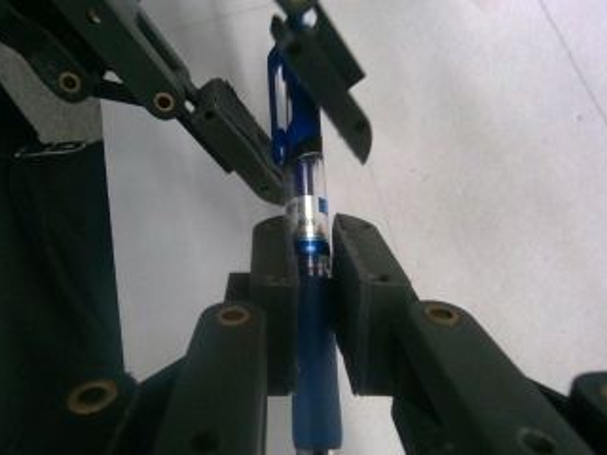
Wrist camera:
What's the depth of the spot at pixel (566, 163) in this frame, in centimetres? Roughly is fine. Roughly 16 centimetres
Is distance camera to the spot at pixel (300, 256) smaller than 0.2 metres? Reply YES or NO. YES
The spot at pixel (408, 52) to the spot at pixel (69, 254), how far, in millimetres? Roughly 238 millimetres
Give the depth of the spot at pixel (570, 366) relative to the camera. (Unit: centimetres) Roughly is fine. Roughly 14 centimetres
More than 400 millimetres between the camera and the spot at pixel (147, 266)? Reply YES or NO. NO
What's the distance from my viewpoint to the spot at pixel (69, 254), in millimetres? Roughly 264 millimetres
